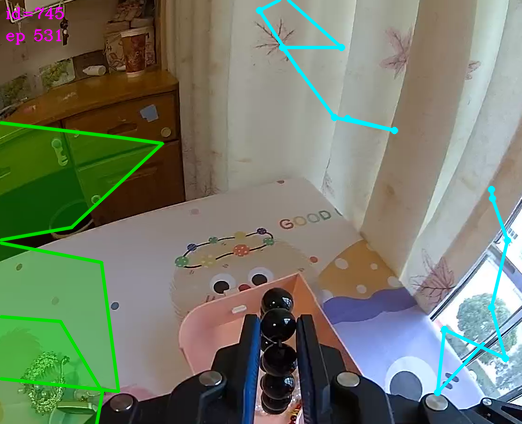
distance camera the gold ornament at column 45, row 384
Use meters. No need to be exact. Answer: 0.20 metres.
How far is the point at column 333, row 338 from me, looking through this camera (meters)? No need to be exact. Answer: 0.23 metres.
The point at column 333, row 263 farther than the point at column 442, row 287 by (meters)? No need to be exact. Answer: 0.09 metres.
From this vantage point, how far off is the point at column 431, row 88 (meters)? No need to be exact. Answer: 0.22 metres.
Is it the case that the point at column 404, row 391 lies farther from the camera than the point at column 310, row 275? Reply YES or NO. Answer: NO.
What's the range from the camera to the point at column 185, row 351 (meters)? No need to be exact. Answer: 0.21 metres.
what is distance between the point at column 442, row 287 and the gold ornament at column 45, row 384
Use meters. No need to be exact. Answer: 0.45 metres.
